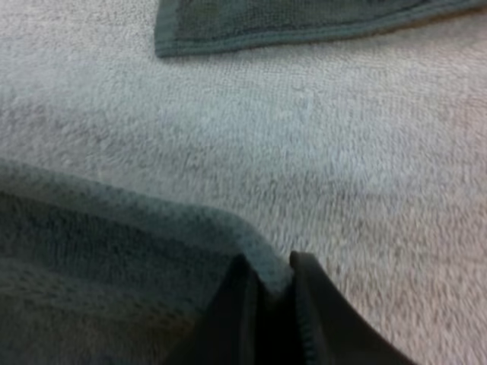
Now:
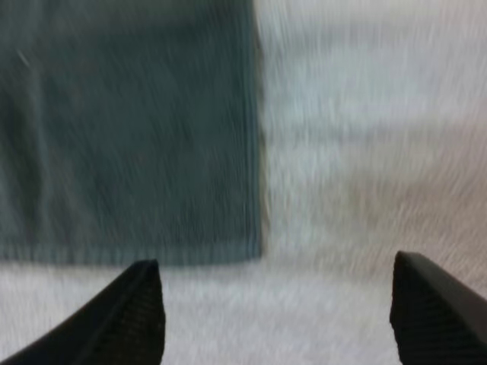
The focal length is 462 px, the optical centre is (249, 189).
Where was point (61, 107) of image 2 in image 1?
out of view
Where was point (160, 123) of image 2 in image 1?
out of view
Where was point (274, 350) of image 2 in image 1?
out of view
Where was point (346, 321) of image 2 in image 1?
out of view
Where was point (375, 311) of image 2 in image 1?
out of view
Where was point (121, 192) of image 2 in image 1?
out of view
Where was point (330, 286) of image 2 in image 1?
out of view
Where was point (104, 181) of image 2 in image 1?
out of view
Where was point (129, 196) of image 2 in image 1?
out of view
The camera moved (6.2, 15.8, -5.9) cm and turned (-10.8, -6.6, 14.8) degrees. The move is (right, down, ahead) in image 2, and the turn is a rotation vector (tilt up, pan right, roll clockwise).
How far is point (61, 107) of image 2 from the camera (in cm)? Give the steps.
In image 1: out of view, so can't triangulate
Depth ≈ 29.9 cm
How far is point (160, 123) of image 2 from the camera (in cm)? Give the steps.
In image 1: out of view, so can't triangulate
Depth ≈ 27.3 cm
